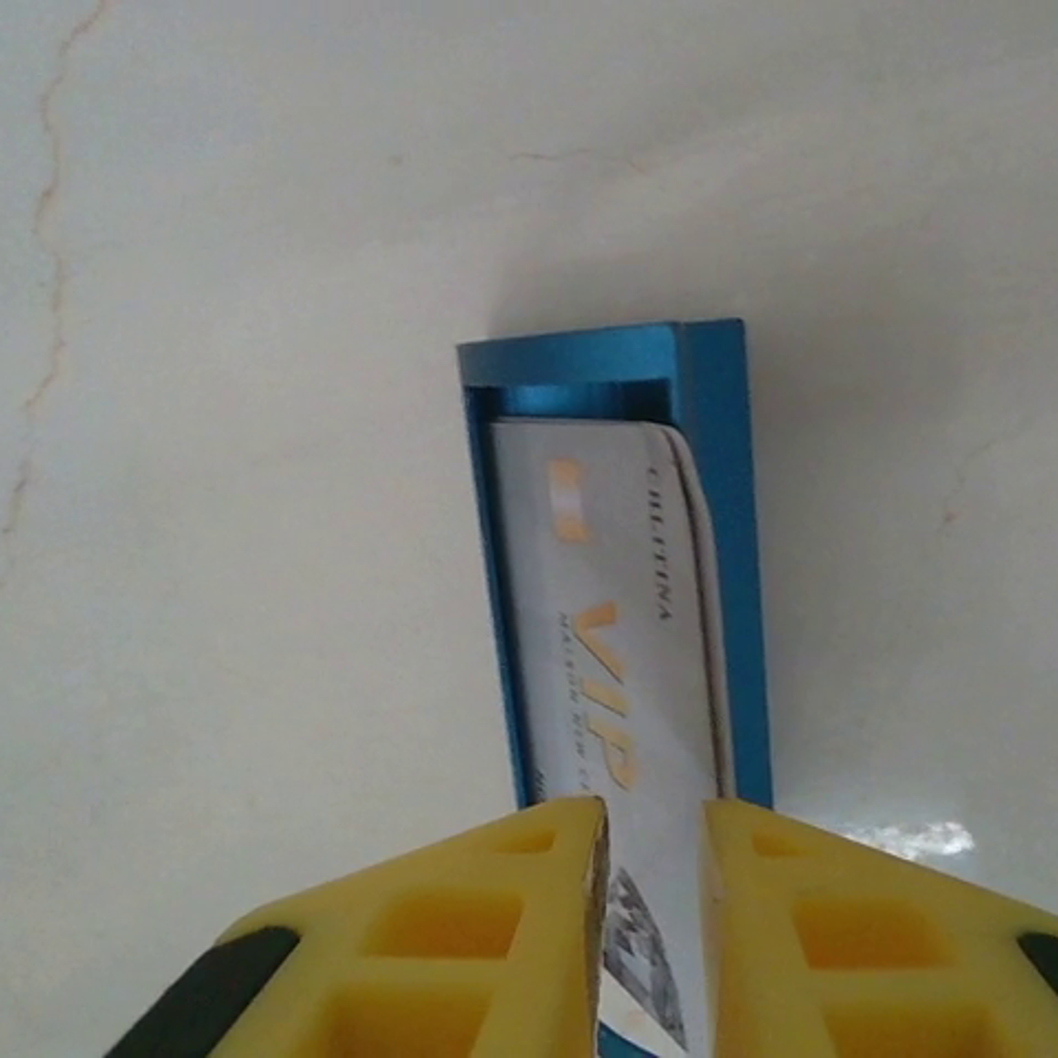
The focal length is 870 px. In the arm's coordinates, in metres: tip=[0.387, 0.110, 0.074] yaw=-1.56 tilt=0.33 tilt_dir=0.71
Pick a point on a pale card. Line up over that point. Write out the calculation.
Pale card: at (605, 640)
Spot straight below the gripper: (677, 778)
Gap right in the picture ≈ -0.012 m
Gap up in the picture ≈ 0.014 m
Picture right, in the arm's axes = (cos(yaw), sin(yaw)) = (cos(-1.56), sin(-1.56)) = (0.011, -1.000)
Picture up, in the arm's axes = (-sin(yaw), cos(yaw)) = (1.000, 0.011)
Move = gap right * picture right + gap up * picture up = -0.012 * (0.011, -1.000) + 0.014 * (1.000, 0.011) = (0.014, 0.012) m
Goal = tip + move = (0.387, 0.110) + (0.014, 0.012) = (0.401, 0.122) m
Distance to move = sqrt(0.014^2 + 0.012^2) = 0.018 m
Lined up to begin with (within 0.02 m)? 0.018 < 0.02, so yes
